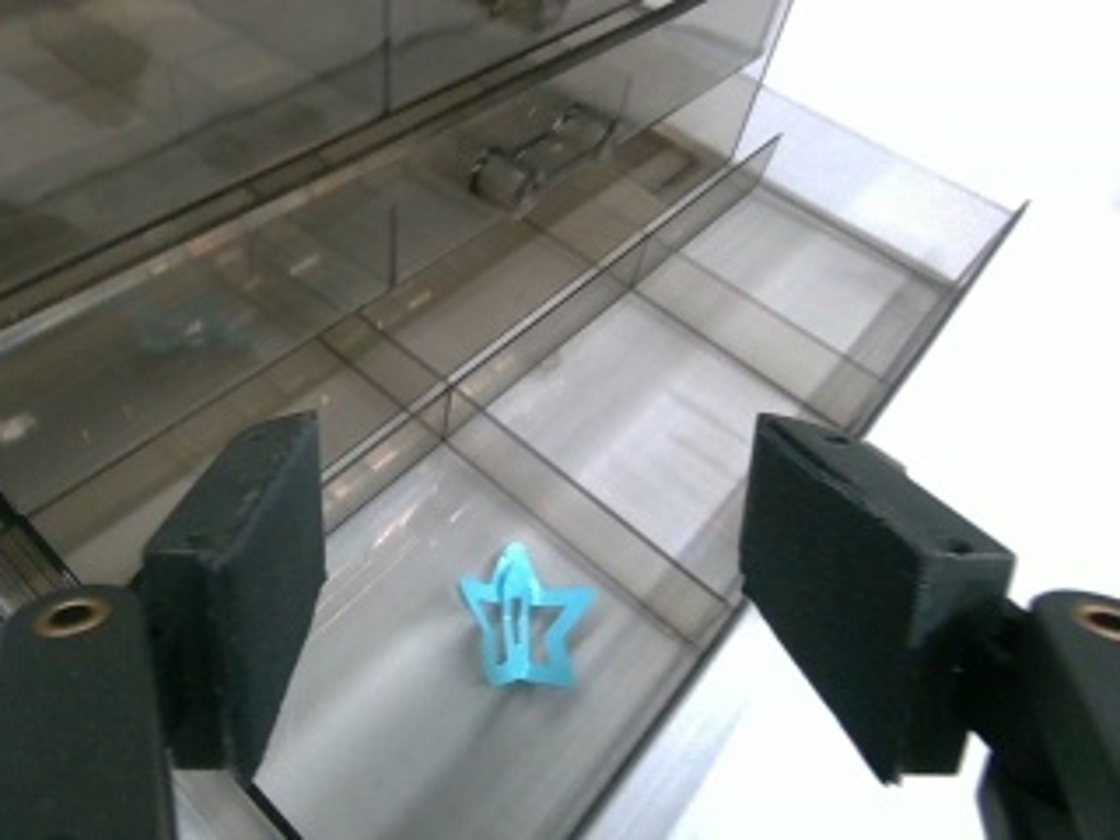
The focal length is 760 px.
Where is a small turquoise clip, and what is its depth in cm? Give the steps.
Position in the image: (516, 593)
Edge pixels: (526, 551), (526, 680)
Size in pixels = 680 - 551 = 129 px
Physical size ≈ 2.4 cm
Distance from the camera = focal length · physical size / size in pixels = 760 · 2.4 / 129 = 14.1 cm
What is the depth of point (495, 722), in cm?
12.8
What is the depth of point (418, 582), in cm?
14.3
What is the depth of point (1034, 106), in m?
0.295
